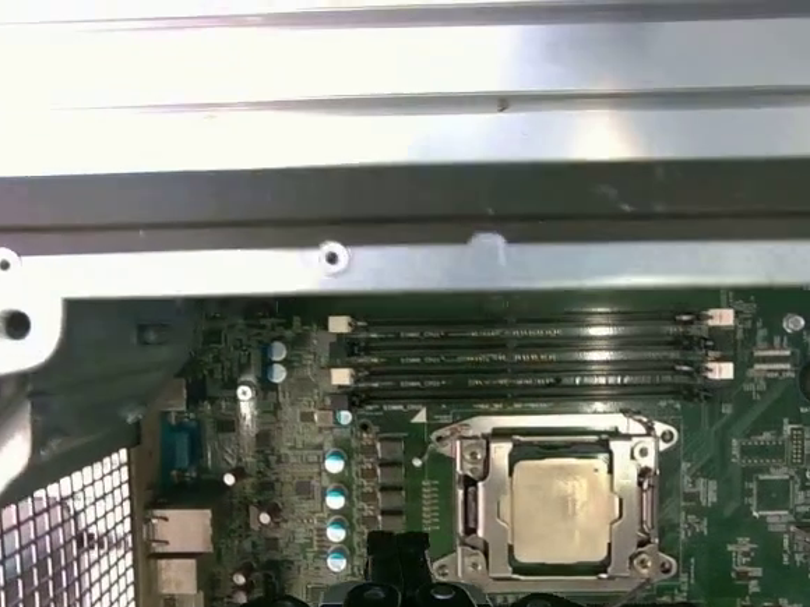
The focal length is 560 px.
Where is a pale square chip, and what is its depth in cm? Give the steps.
Pixel: (563, 498)
Edge pixels: (511, 511), (617, 511)
Apparent size = 617 - 511 = 106 px
True size ~ 4.4 cm
Distance from the camera = focal length * true size / apparent size = 560 * 4.4 / 106 = 23.2 cm
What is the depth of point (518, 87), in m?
0.247
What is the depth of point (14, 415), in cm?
9.9
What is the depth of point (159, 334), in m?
0.157
